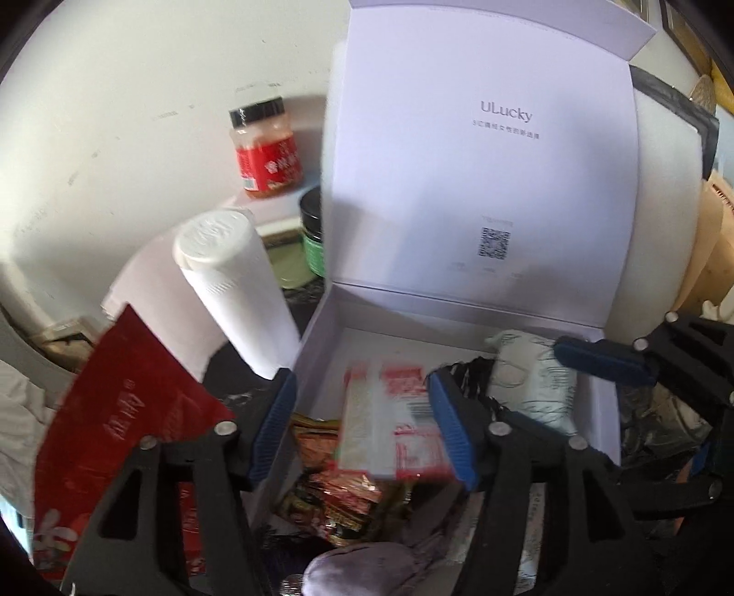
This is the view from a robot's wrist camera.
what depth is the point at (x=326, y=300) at 0.188 m.
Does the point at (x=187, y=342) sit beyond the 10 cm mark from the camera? Yes.
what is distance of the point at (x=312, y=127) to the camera 0.271 m.
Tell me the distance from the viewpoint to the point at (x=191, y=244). 0.126 m.
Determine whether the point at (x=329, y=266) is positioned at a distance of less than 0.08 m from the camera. No.
